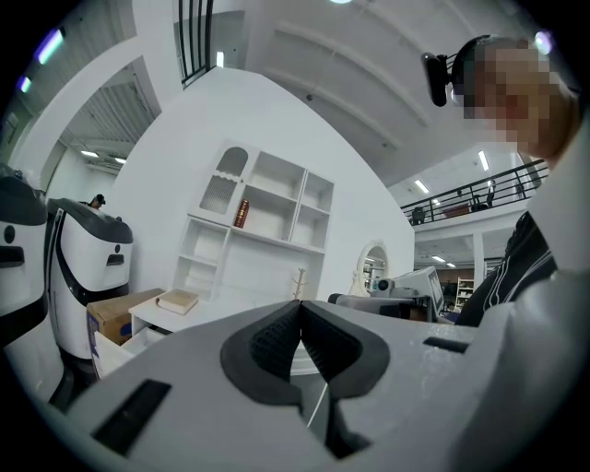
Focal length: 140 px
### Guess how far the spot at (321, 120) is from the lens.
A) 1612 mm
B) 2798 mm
A) 1612 mm

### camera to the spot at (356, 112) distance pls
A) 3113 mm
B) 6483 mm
A) 3113 mm

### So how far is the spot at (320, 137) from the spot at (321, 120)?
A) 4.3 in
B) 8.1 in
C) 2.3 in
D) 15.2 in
D) 15.2 in

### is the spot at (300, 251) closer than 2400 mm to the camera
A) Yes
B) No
A) Yes

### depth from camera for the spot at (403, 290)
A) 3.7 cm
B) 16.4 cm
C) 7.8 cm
B) 16.4 cm

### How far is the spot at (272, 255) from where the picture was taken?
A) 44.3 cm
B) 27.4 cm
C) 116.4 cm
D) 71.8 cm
C) 116.4 cm

